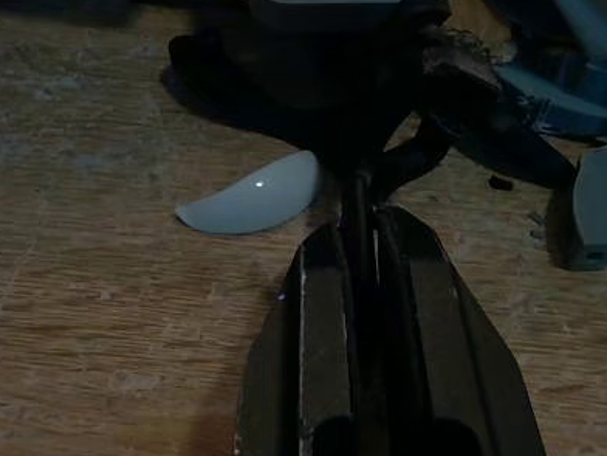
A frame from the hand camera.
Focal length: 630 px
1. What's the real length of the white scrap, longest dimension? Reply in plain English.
It measures roughly 2.8 cm.
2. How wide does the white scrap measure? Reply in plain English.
1.2 cm wide.
